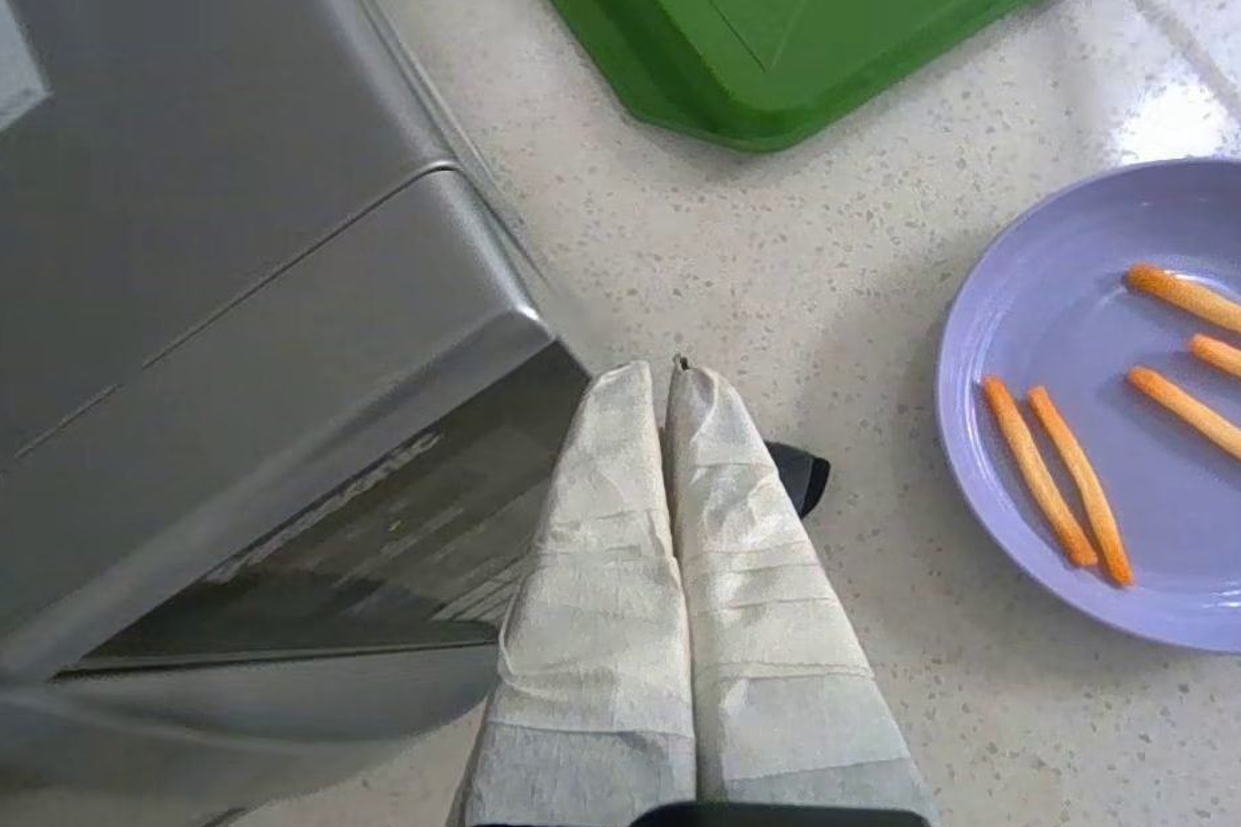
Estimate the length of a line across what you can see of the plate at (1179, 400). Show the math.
Physical span: about 20.1 cm
Endpoints: (1179, 160), (1179, 646)
Span in the image = 646 - 160 = 486 px
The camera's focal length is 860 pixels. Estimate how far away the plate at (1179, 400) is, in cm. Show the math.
Distance = focal length * physical span / span in the image = 860 * 20.1 / 486 = 35.6 cm
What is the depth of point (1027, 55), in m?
0.406
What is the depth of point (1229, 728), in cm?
33.0
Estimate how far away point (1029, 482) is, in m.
0.353
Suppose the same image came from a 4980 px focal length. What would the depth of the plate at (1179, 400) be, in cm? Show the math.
Distance = focal length * physical span / span in the image = 4980 * 20.1 / 486 = 206.0 cm
